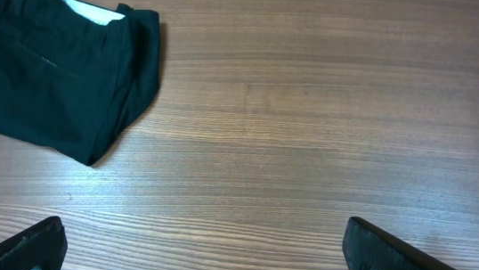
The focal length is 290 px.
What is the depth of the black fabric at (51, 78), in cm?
47.4
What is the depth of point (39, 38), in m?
0.47
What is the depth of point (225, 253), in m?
0.41
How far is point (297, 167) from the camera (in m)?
0.44
